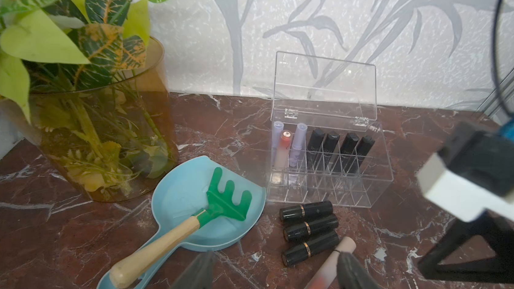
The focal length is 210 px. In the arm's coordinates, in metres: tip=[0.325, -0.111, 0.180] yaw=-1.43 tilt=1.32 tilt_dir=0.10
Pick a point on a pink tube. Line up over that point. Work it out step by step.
Pink tube: at (326, 271)
Where the gripper would land: below the image
Offset right in the image ~ 0.088 m
Offset up in the image ~ 0.053 m
Image right, in the arm's axes = (cos(yaw), sin(yaw)) = (cos(-1.43), sin(-1.43)) = (0.140, -0.990)
Image up, in the arm's axes = (-sin(yaw), cos(yaw)) = (0.990, 0.140)
Move = offset right * image right + offset up * image up = 0.088 * (0.140, -0.990) + 0.053 * (0.990, 0.140) = (0.065, -0.080) m
New position = tip + move = (0.325, -0.111) + (0.065, -0.080) = (0.390, -0.191) m
Length of the move = sqrt(0.065**2 + (-0.080)**2) = 0.103 m
Lined up before moving (within 0.02 m)? 0.103 >= 0.02, so no
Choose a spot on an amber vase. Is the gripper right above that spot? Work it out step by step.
Amber vase: at (108, 143)
Where the gripper would land: below the image
Offset right in the image ~ -0.181 m
Offset up in the image ~ 0.144 m
Image right, in the arm's axes = (cos(yaw), sin(yaw)) = (cos(-1.43), sin(-1.43)) = (0.140, -0.990)
Image up, in the arm's axes = (-sin(yaw), cos(yaw)) = (0.990, 0.140)
Move = offset right * image right + offset up * image up = -0.181 * (0.140, -0.990) + 0.144 * (0.990, 0.140) = (0.117, 0.199) m
New position = tip + move = (0.325, -0.111) + (0.117, 0.199) = (0.442, 0.088) m
Length of the move = sqrt(0.117**2 + 0.199**2) = 0.231 m
Lined up (within 0.02 m)? 0.231 >= 0.02, so no
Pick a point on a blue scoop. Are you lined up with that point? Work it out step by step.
Blue scoop: at (179, 193)
Where the gripper would land: below the image
Offset right in the image ~ -0.115 m
Offset up in the image ~ 0.147 m
Image right, in the arm's axes = (cos(yaw), sin(yaw)) = (cos(-1.43), sin(-1.43)) = (0.140, -0.990)
Image up, in the arm's axes = (-sin(yaw), cos(yaw)) = (0.990, 0.140)
Move = offset right * image right + offset up * image up = -0.115 * (0.140, -0.990) + 0.147 * (0.990, 0.140) = (0.129, 0.134) m
New position = tip + move = (0.325, -0.111) + (0.129, 0.134) = (0.454, 0.023) m
Length of the move = sqrt(0.129**2 + 0.134**2) = 0.186 m
Lined up (within 0.02 m)? 0.186 >= 0.02, so no
